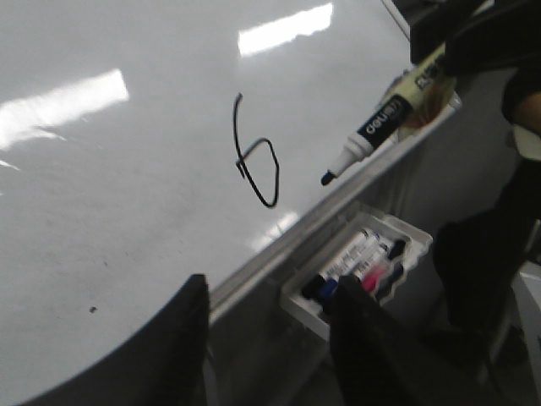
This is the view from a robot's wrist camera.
<question>Where is the marker at column 376, row 127 vertically relative to where my hand is pointing, in the wrist camera image? I need it in inches.</question>
<answer>up by 1.1 inches</answer>
<question>Looking down from my wrist, is the marker at column 376, row 127 off to my left? Return a boolean.</question>
<answer>false</answer>
<question>How far should the end effector advance along its axis to be level with the marker at column 376, row 127? I need it in inches.</question>
<answer>~3.9 inches</answer>
